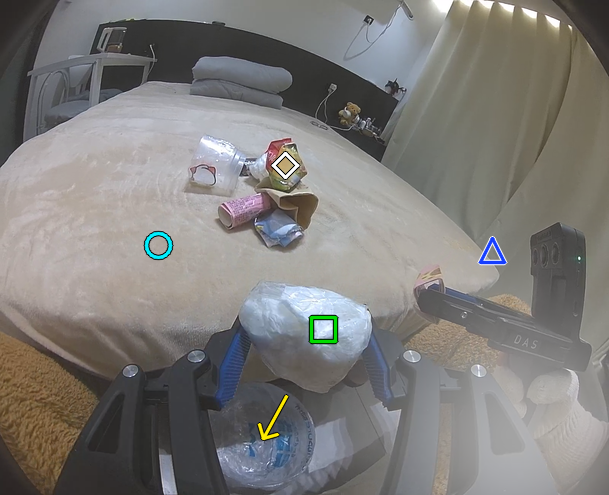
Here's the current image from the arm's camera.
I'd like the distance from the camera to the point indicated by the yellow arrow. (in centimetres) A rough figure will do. 44 cm
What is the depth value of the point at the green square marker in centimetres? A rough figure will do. 8 cm
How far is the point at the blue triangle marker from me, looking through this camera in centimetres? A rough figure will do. 106 cm
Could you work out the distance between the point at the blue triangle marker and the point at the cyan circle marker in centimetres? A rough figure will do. 151 cm
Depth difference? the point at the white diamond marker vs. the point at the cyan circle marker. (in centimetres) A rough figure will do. 8 cm
